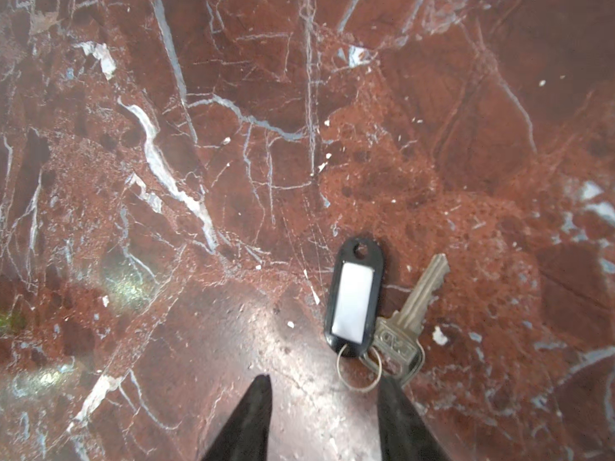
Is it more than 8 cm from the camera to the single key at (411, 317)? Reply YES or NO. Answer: YES
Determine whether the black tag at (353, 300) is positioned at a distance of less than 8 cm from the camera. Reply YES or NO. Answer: NO
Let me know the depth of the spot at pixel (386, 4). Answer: 13.2 cm
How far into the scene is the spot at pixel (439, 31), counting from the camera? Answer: 12.2 cm
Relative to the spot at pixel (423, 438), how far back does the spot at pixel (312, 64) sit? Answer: 7.9 cm
